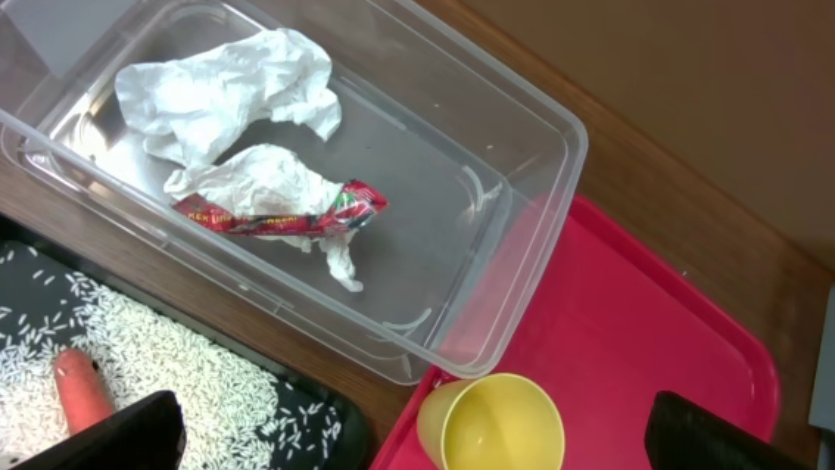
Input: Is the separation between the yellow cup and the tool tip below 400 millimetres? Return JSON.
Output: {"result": true}
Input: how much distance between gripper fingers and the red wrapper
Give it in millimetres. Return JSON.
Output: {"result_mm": 219}
